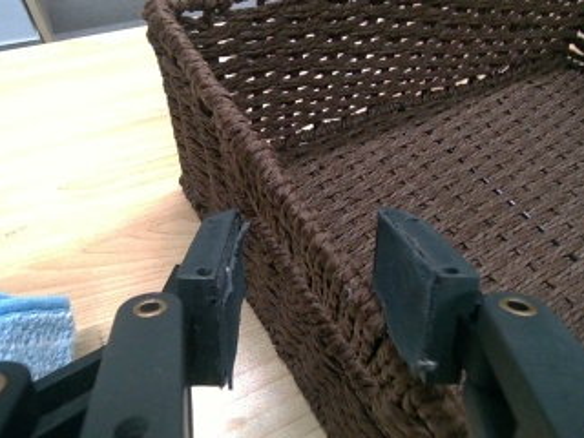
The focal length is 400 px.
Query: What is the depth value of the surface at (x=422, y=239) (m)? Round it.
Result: roughly 0.09 m
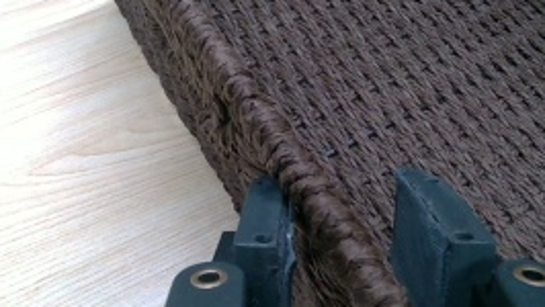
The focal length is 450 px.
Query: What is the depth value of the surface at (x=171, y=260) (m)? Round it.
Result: roughly 0.20 m
